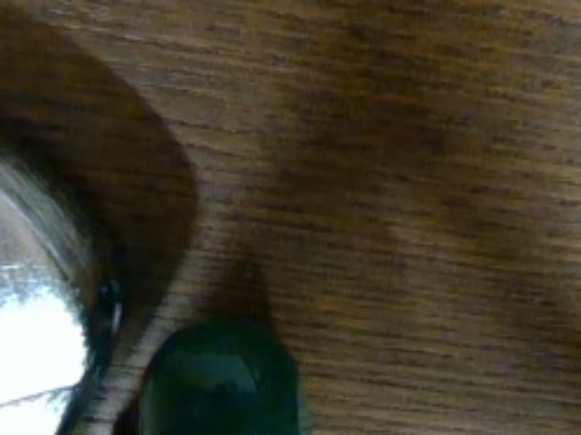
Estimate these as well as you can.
[request] Please report the distance between the lens and the point at (471, 339).
[A] 15.5 cm
[B] 2.8 cm
[C] 5.0 cm
[D] 8.8 cm
[reply] [D]
[request] what is distance of the point at (361, 139) to the camera
[A] 16.0 cm
[B] 8.1 cm
[C] 32.0 cm
[reply] [B]
[request] How far does the camera sit from the point at (17, 304)?
[A] 33.1 cm
[B] 4.0 cm
[C] 8.1 cm
[D] 16.3 cm
[reply] [C]
[request] I'd like to know the distance between the point at (485, 71) and the point at (19, 332).
[A] 5.4 cm
[B] 9.0 cm
[C] 3.3 cm
[D] 14.9 cm
[reply] [A]
[request] What's the as-the-crow-flies distance from the point at (17, 304) to the point at (165, 349) in cm?
[reply] 1.6 cm
[request] Camera-to-point at (485, 71) range?
[A] 7.6 cm
[B] 5.4 cm
[reply] [A]
